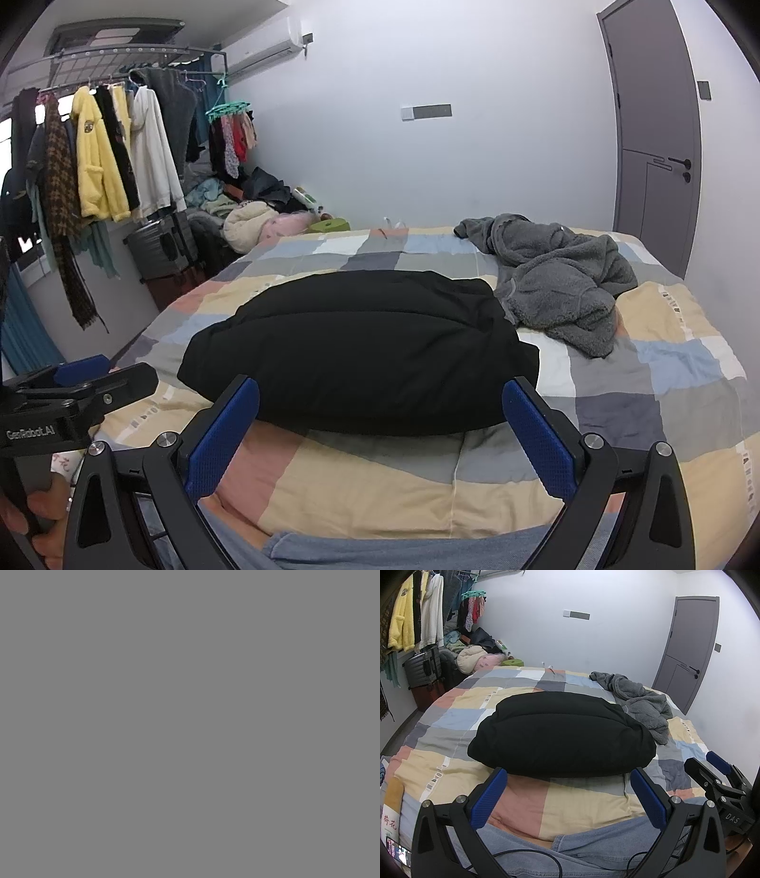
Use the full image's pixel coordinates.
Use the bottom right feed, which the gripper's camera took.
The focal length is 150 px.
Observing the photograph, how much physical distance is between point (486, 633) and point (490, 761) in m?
1.983

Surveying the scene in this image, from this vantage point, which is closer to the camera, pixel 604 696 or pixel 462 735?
pixel 462 735

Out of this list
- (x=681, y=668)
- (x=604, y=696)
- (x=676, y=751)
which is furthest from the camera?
(x=681, y=668)

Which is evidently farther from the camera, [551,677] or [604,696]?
[551,677]

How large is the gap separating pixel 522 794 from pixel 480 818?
0.329 metres

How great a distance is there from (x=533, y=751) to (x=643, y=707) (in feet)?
1.943

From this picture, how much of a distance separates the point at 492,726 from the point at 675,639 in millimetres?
2268

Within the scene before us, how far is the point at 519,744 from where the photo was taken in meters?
0.313

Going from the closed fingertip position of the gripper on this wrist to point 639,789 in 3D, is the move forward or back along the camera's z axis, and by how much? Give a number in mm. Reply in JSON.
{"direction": "back", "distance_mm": 40}

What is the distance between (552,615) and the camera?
4.781 ft

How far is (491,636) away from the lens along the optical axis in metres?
1.543

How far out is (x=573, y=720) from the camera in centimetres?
37.3

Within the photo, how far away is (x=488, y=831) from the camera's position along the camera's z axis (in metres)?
0.233

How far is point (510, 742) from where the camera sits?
31.0 cm

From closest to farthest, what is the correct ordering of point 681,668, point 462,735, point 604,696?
point 462,735
point 604,696
point 681,668

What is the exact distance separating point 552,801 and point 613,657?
1.964 metres

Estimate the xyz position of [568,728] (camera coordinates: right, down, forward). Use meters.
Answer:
(0.002, 0.005, 0.355)

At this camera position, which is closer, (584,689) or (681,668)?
(584,689)

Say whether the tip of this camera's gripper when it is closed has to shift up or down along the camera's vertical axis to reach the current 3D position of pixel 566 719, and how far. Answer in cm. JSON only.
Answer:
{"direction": "up", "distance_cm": 5.1}

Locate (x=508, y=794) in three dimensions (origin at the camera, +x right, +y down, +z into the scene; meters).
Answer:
(-0.166, 0.192, 0.347)

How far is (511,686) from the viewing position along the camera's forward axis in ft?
2.652

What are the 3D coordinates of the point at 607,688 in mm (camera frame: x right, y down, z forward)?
(261, -254, 926)

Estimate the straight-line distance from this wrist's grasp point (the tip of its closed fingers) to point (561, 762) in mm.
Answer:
208

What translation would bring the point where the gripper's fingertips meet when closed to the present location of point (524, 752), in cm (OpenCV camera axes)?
(-9.9, 2.4, 18.1)

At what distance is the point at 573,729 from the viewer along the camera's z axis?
1.168 ft

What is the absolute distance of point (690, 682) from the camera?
1167mm

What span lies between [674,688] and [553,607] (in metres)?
1.854
